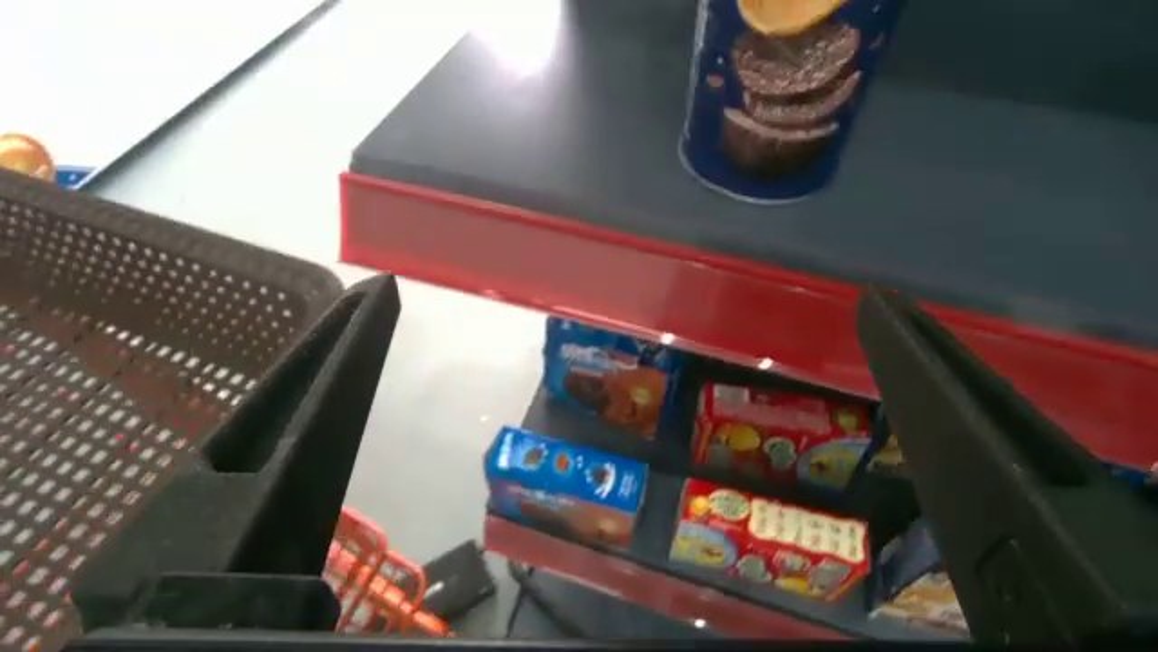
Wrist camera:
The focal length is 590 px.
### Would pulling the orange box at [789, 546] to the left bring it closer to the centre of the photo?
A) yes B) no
A

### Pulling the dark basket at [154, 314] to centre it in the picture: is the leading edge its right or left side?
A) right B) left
A

